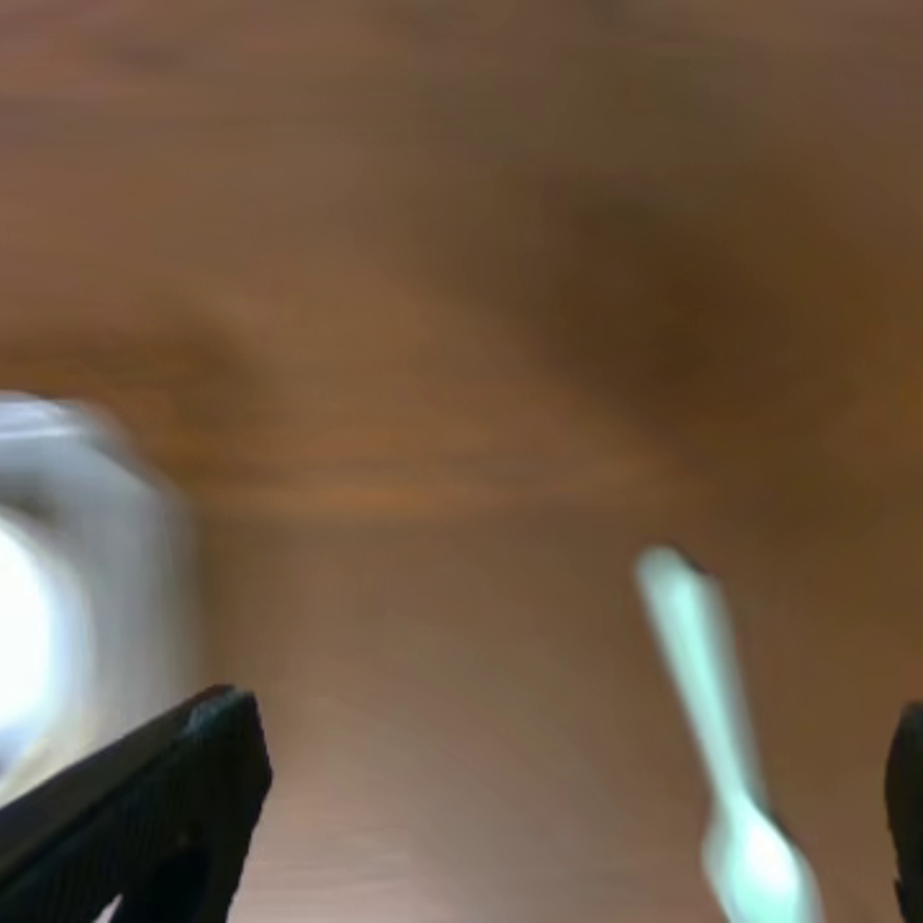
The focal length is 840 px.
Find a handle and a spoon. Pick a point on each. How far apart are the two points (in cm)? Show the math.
Handle: at (678, 588), depth ≈ 35.2 cm
Spoon: at (757, 870), depth ≈ 32.6 cm
Gap across the image ≈ 11.1 cm
Depth gap = 35.2 - 32.6 = 2.6 cm
Total distance = √(gap across the image² + depth gap²) = √(11.1² + 2.6²) = 11.4 cm
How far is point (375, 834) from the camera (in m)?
0.33
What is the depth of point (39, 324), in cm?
36.7
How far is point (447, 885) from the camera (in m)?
0.33
